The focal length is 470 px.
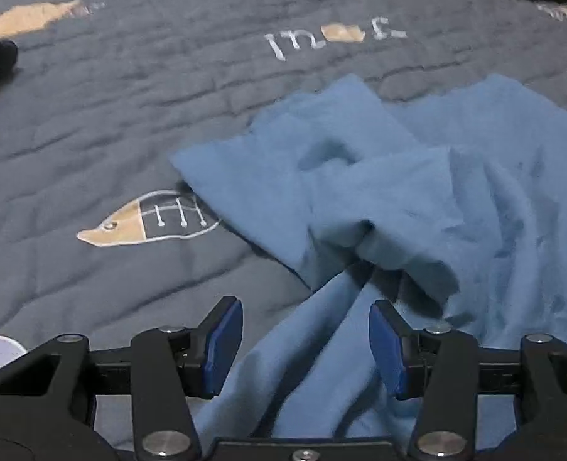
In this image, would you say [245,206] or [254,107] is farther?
[254,107]

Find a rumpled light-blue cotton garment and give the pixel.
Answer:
(513,233)

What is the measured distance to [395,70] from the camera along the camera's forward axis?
1.620 ft

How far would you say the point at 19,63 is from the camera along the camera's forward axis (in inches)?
20.33

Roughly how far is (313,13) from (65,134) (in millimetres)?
414

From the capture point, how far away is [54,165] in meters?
0.354

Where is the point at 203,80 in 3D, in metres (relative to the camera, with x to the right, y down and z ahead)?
(-0.083, -0.153, 0.462)

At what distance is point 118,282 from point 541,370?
0.240m

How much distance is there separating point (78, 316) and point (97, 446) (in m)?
0.208

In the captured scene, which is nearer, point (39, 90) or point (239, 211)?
point (239, 211)

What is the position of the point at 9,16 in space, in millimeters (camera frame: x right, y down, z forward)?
(-532, -396, 720)

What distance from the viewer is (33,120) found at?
1.348 feet

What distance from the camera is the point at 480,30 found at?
60.6cm

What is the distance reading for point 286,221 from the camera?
0.290 m

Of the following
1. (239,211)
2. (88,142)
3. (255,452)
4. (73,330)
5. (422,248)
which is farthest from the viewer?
(88,142)

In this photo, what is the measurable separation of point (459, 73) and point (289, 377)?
1.445 feet

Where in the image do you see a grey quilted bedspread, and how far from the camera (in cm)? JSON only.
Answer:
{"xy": [105, 95], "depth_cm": 44.1}

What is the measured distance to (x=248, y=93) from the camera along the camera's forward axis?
0.439m

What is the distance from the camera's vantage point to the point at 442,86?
18.57 inches
